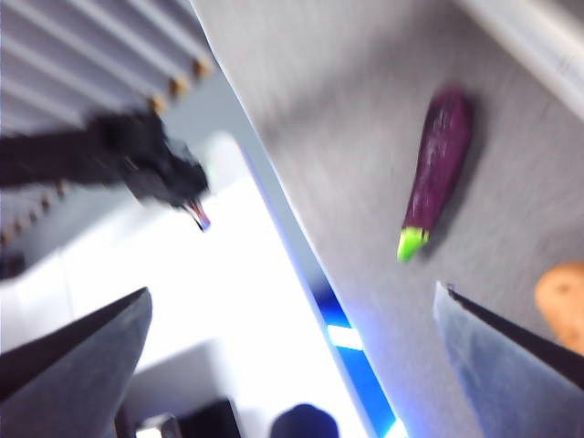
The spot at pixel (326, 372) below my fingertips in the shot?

yes

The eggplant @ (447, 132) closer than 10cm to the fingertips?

no

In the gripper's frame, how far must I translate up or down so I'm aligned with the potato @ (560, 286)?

down: 7.8cm

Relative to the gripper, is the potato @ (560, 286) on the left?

no

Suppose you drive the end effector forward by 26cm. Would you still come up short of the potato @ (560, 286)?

no

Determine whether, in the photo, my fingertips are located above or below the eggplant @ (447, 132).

below

